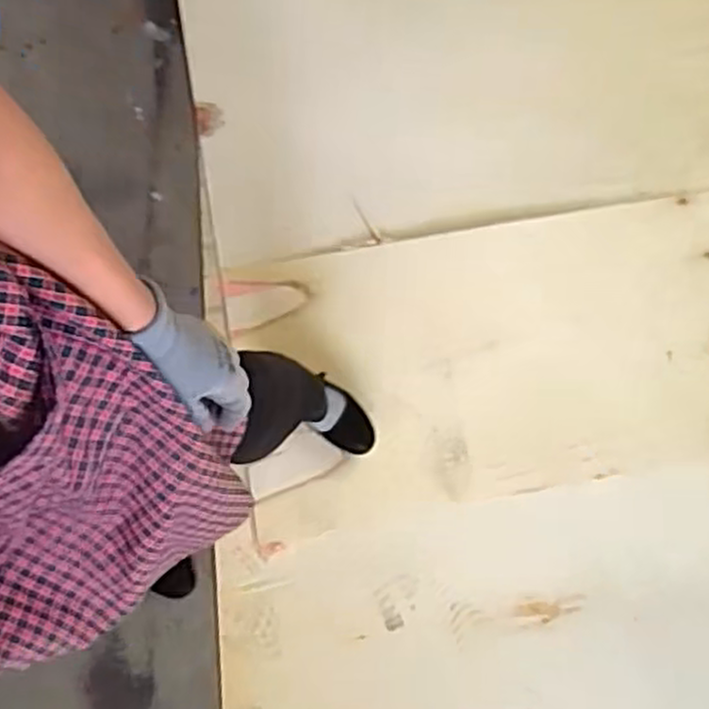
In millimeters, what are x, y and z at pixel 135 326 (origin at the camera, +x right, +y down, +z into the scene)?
(-161, -20, 567)

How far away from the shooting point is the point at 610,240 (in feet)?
4.565

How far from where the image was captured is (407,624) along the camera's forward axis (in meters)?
1.276

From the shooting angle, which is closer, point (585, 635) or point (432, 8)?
point (585, 635)

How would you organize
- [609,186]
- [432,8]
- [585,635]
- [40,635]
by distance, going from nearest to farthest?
[40,635] → [585,635] → [609,186] → [432,8]

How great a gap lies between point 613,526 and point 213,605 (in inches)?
27.95

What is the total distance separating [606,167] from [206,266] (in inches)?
31.45

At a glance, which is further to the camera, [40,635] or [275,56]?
[275,56]

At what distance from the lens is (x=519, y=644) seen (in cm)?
126.6

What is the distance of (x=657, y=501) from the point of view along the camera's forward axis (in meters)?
1.272

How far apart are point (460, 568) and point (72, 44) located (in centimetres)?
129.3

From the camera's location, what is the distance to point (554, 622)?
1.268 meters

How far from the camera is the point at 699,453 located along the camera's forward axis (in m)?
1.289

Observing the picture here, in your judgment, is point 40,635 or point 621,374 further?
point 621,374

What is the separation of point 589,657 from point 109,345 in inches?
41.79

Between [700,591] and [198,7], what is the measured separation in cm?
151.2

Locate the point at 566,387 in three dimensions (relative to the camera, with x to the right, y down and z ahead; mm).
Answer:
(396, 62, 1355)

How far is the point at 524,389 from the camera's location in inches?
53.45

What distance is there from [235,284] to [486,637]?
78.6cm

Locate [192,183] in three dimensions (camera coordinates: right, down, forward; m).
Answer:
(-0.315, -0.337, 1.505)

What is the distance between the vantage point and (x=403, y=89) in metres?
1.536

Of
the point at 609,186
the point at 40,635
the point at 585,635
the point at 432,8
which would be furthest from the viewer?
the point at 432,8

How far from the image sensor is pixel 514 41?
4.961 ft
